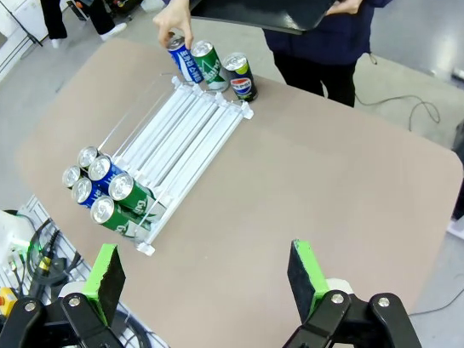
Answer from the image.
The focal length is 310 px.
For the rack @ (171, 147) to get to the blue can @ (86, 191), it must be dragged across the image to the left.
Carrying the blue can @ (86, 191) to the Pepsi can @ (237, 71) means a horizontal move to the right in the frame.
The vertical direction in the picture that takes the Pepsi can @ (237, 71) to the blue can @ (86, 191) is down.
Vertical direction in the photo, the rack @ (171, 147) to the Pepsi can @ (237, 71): up.
